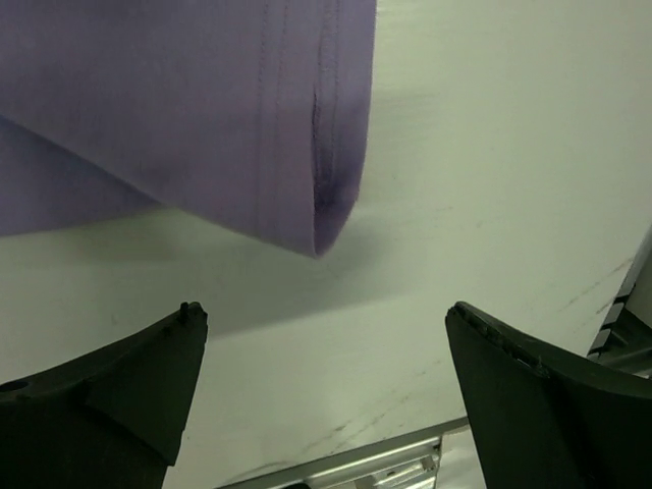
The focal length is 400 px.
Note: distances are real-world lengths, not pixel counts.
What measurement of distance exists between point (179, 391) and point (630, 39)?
0.727ft

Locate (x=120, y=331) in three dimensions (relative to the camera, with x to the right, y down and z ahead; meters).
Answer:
(-0.092, 0.037, 0.175)

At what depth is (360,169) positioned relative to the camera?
0.538ft

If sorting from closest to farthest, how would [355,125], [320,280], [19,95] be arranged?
[19,95]
[355,125]
[320,280]

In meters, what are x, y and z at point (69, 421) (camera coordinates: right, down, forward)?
(-0.046, 0.031, 0.070)

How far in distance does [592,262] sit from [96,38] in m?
0.274

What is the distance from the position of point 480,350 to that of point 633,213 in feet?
0.601

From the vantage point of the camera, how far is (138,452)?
0.310 ft

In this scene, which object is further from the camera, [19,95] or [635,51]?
[635,51]

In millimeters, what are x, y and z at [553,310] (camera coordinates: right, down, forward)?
(147, 42, 263)

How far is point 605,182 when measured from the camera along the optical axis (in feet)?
0.691

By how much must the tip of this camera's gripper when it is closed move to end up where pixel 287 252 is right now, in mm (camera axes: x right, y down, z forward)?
(-17, -21, 29)

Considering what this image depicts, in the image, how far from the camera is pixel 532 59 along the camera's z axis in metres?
0.160

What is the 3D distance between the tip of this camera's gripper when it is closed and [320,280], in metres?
0.043

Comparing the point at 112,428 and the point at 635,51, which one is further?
the point at 635,51

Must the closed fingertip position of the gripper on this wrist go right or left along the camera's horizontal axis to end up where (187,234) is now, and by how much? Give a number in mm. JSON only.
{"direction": "left", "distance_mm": 55}

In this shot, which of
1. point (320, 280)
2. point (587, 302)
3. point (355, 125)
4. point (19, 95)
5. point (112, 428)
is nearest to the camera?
point (112, 428)

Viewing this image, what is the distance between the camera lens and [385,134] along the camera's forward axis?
0.160m

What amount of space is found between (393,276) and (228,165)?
3.94 inches

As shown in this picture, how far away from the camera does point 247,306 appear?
0.614 feet

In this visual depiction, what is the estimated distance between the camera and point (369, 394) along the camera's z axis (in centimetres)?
25.5

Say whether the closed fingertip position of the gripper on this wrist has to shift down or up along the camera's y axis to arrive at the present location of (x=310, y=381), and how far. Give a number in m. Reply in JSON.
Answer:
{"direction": "down", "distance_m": 0.054}

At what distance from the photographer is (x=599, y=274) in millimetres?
256

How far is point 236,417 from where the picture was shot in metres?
0.230

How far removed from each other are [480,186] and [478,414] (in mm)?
108

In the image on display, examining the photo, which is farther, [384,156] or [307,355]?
[307,355]
